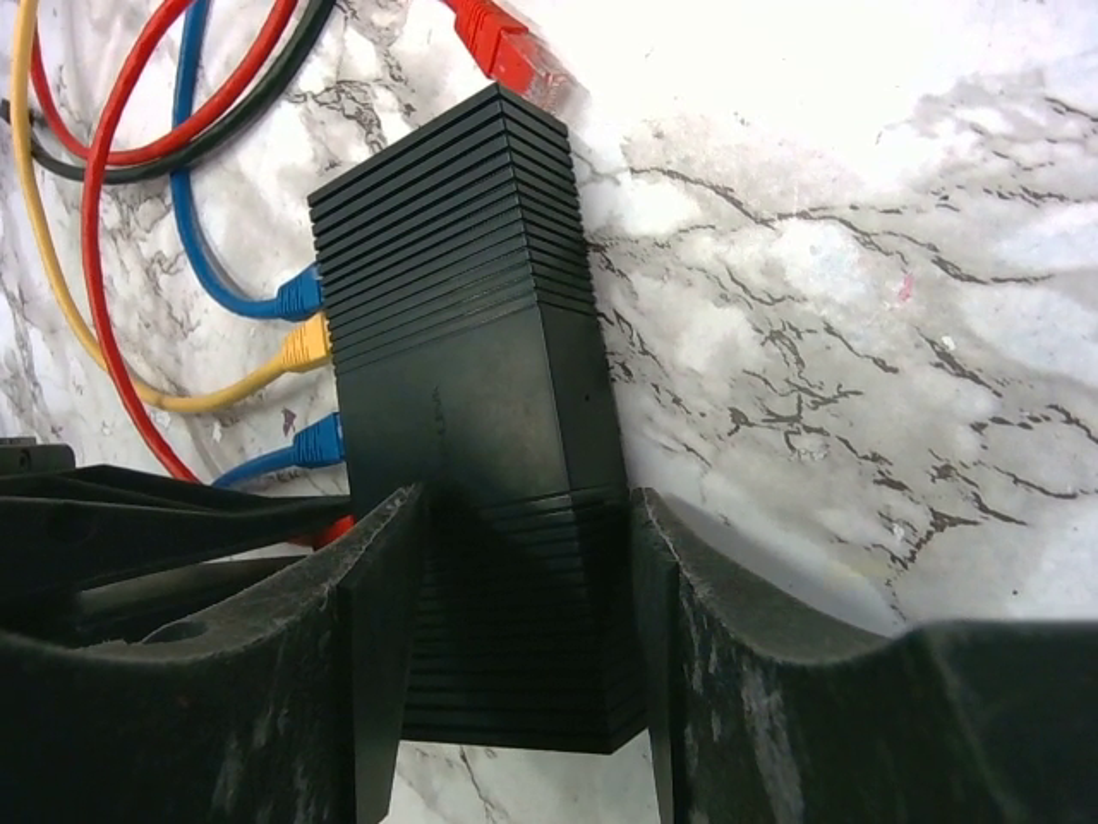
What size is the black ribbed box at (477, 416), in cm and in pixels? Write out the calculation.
Physical size ≈ 14.1 cm
Opposite edges: (432, 122), (529, 746)
Size in the image = sqrt((529 - 432)^2 + (746 - 122)^2) = 631 px
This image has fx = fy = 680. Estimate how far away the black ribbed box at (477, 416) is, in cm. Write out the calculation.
Depth = focal length * physical size / size in the image = 680 * 14.1 / 631 = 15.2 cm
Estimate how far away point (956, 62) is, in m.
0.121
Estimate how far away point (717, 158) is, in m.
0.147
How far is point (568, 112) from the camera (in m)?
0.169
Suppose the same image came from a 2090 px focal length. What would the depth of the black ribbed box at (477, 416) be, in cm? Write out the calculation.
Depth = focal length * physical size / size in the image = 2090 * 14.1 / 631 = 46.7 cm
